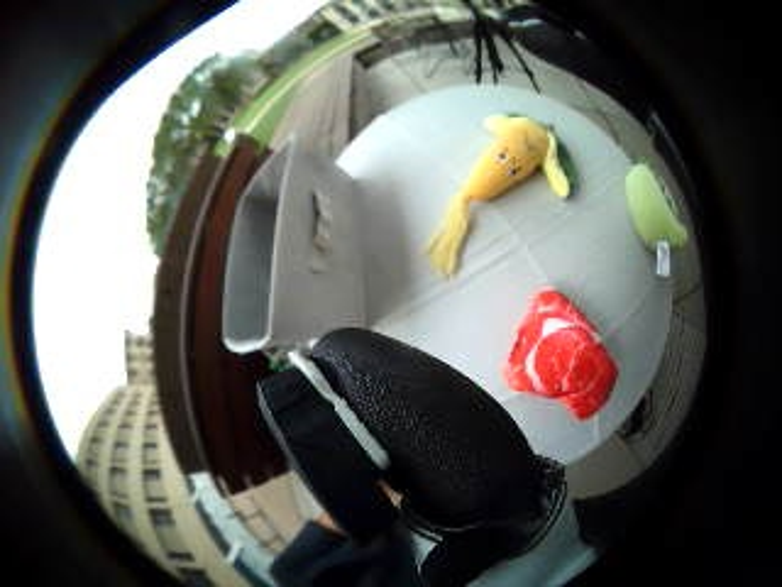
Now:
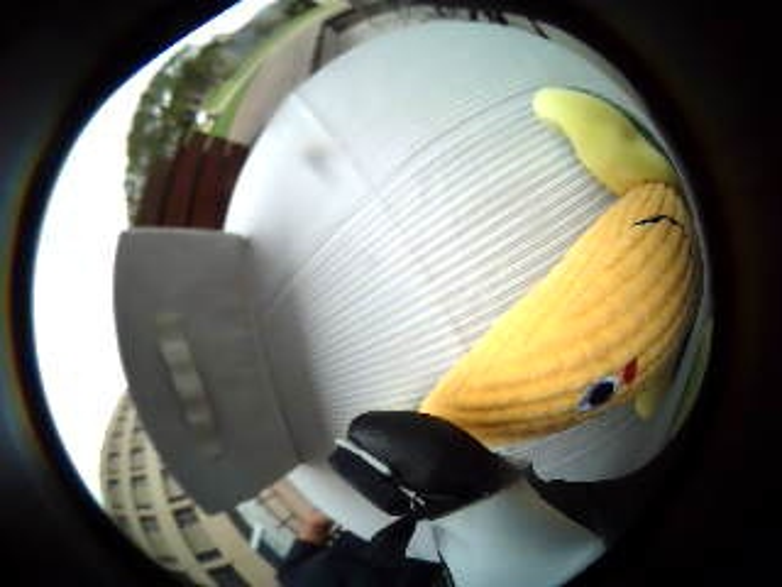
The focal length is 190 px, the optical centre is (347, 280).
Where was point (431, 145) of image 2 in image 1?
[441, 127]
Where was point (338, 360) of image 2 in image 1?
[411, 205]
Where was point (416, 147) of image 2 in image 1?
[435, 129]
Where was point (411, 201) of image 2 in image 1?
[436, 143]
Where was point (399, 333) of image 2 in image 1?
[440, 180]
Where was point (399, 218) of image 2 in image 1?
[432, 148]
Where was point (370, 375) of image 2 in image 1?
[430, 202]
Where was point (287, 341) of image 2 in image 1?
[373, 214]
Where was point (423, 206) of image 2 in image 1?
[440, 143]
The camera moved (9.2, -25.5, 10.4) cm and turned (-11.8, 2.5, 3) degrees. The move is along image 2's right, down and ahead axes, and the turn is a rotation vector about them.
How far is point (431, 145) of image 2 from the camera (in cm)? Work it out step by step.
Same point in image 1: (441, 127)
Lens distortion: too large to triangulate
Estimated depth ≈ 10.9 cm
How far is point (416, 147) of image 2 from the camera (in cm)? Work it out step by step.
Same point in image 1: (435, 129)
Lens distortion: too large to triangulate
Estimated depth ≈ 11.6 cm
